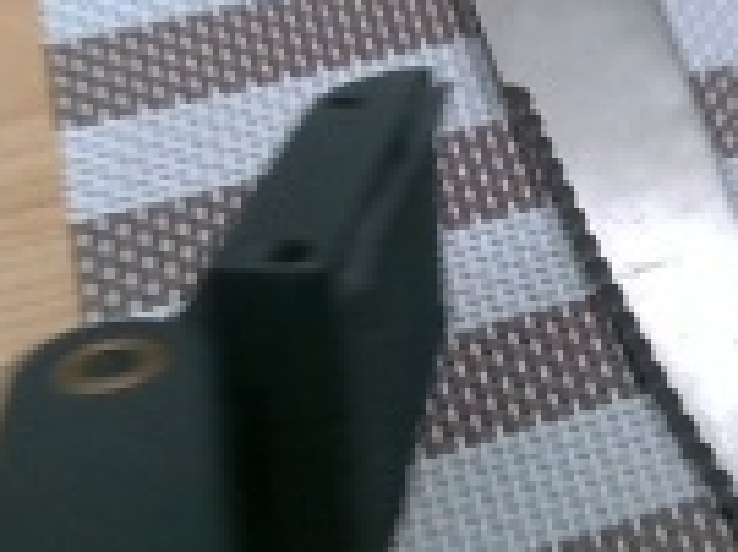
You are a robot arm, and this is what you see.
Which is the far one, point 2,40 or point 243,450? point 2,40
At what distance from the camera does point 292,450 appear? Give it in mm. Digits only. 81
whether point 194,461 is farther from the viewer than point 560,199 no
At what distance from the camera does point 516,35 appear? Give it in mm. Digits only. 133
Work out how far point 554,521 is from the camera's viewpoint. Give it in mm. Digits only. 113
Distance between point 292,450 and point 194,461 please
Give it in mm. Digits only. 13
Can you estimate how far point 554,521 is from point 560,199? Give it in mm. Digits only. 34
